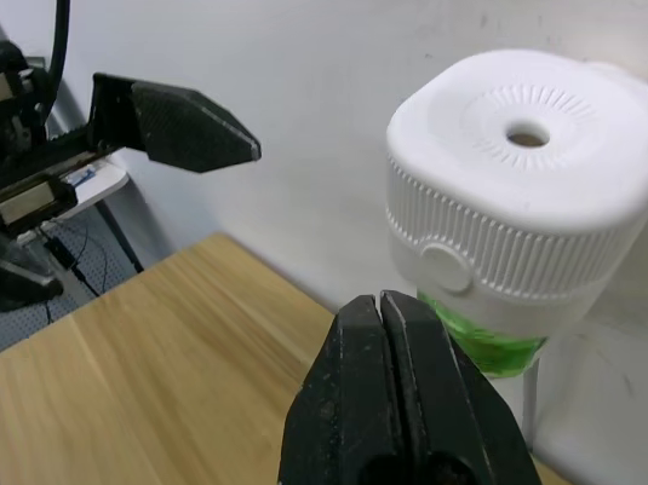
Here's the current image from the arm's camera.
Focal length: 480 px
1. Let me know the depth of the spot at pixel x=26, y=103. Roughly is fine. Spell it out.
Sixteen centimetres.
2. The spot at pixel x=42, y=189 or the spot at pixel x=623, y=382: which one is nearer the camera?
The spot at pixel x=42, y=189.
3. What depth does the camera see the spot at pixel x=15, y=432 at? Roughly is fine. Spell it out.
Thirty-nine centimetres.
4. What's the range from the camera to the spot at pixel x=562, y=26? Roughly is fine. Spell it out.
Fourteen centimetres.
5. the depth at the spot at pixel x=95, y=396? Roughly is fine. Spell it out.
Forty-one centimetres.
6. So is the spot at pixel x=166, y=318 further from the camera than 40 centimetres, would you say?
Yes.
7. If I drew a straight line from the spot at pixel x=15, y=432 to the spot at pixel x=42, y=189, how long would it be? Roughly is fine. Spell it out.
Thirty-three centimetres.
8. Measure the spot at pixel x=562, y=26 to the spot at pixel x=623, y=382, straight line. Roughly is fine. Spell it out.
Seventeen centimetres.
